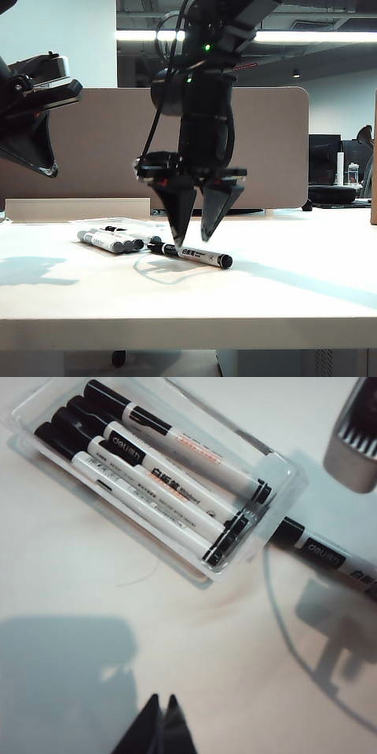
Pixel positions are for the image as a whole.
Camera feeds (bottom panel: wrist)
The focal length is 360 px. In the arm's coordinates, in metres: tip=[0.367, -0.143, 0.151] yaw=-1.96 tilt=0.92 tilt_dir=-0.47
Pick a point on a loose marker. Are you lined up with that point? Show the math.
Loose marker: pixel (308, 543)
Where the gripper would land if lowered straight down: (156, 715)
Gap right in the picture ≈ 0.095 m
Gap up in the picture ≈ 0.107 m
Picture right, in the arm's axes = (cos(yaw), sin(yaw)) = (cos(-1.96), sin(-1.96)) = (-0.379, -0.925)
Picture up, in the arm's axes = (-sin(yaw), cos(yaw)) = (0.925, -0.379)
Move = gap right × picture right + gap up × picture up = 0.095 × (-0.379, -0.925) + 0.107 × (0.925, -0.379) = (0.063, -0.128) m
Goal = tip + move = (0.367, -0.143) + (0.063, -0.128) = (0.430, -0.271) m
Length of the move = √(0.063² + (-0.128)²) = 0.143 m
Lined up (within 0.02 m)? 0.143 ≥ 0.02, so no
